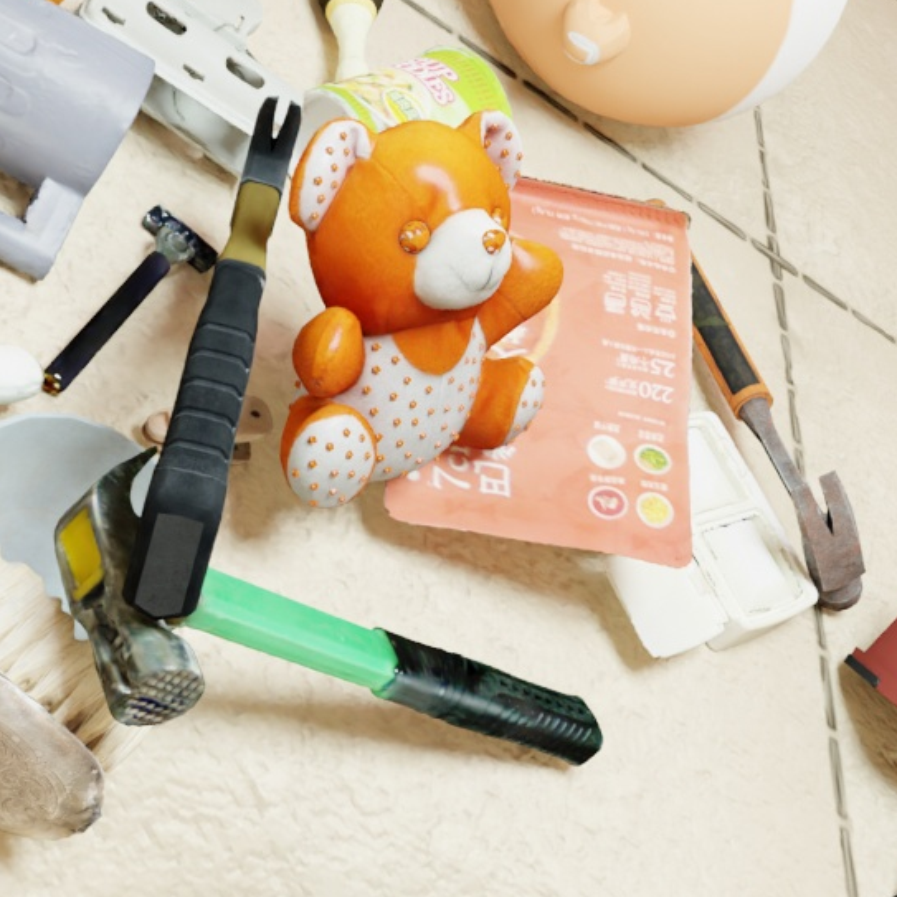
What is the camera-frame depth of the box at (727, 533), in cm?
89.0
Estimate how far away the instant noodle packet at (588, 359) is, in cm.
81.7
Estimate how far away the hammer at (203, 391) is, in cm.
61.8
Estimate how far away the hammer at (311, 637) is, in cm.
63.6
